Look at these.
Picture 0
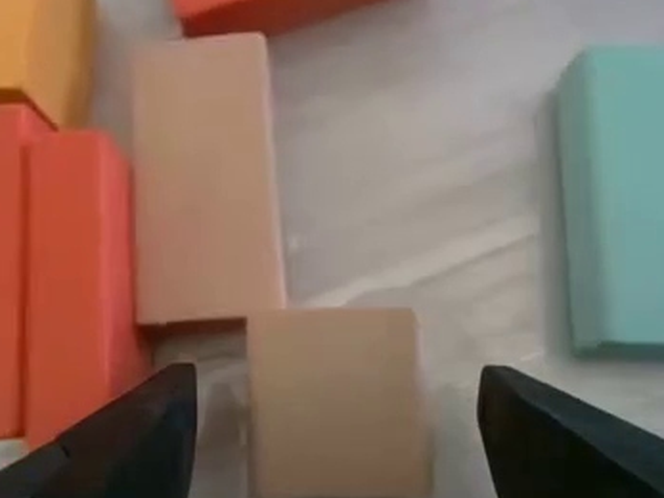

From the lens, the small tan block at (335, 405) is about 0.11 m away.
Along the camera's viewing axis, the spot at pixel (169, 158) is 0.13 m out.
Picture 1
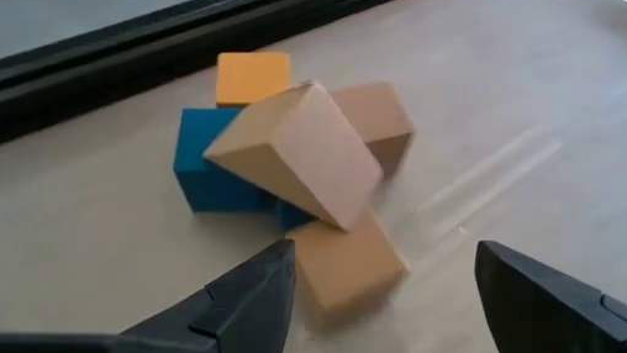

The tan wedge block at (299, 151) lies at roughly 0.13 m from the camera.
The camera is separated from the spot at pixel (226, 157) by 0.13 m.
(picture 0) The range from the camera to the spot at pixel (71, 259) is 0.11 m.
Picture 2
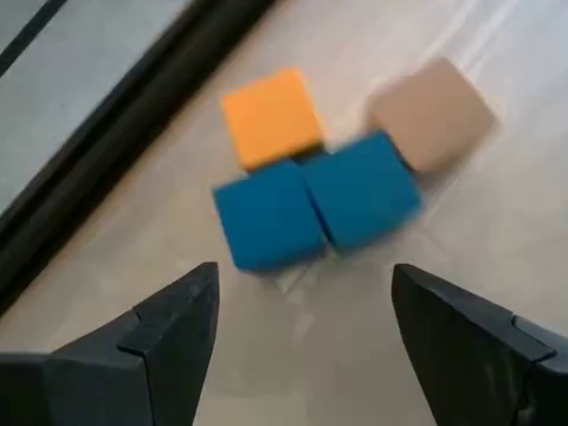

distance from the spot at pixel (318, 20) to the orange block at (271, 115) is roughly 0.07 m
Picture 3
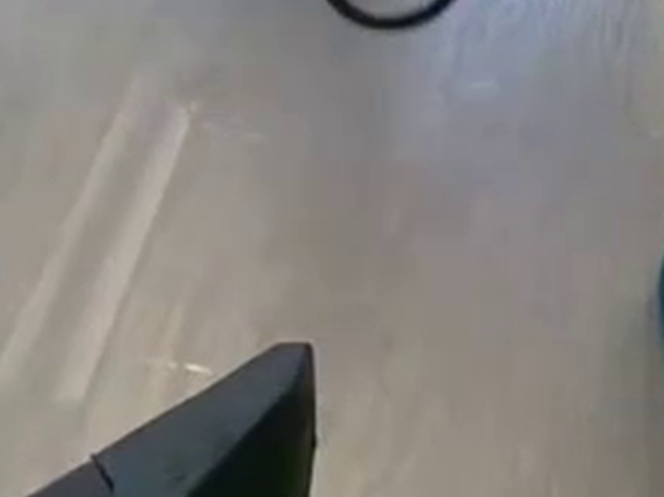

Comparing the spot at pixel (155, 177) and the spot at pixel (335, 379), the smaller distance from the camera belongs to the spot at pixel (335, 379).
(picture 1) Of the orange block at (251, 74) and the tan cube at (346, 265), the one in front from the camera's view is the tan cube.
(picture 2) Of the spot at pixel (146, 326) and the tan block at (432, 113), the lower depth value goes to the spot at pixel (146, 326).
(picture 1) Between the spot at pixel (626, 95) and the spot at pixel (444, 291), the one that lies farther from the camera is the spot at pixel (626, 95).
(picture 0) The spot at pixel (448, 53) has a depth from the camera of 0.15 m.
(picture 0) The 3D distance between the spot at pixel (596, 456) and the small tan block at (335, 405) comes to 0.05 m.
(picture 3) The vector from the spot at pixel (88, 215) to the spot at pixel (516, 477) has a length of 0.16 m.
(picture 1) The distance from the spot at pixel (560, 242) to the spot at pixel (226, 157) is 0.15 m.
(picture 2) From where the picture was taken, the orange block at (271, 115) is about 0.13 m away.
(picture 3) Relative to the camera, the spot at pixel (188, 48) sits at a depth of 0.40 m.
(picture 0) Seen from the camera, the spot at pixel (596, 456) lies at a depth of 0.07 m.
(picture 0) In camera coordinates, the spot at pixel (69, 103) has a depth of 0.14 m.
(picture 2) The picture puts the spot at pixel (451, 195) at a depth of 0.15 m.
